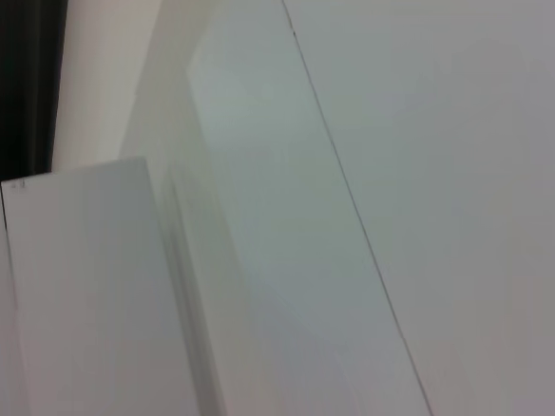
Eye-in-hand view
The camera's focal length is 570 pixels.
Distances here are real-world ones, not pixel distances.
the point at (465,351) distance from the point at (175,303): 938 millimetres.
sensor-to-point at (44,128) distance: 3215 millimetres.
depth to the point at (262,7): 834 millimetres.
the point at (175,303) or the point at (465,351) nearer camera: The point at (465,351).
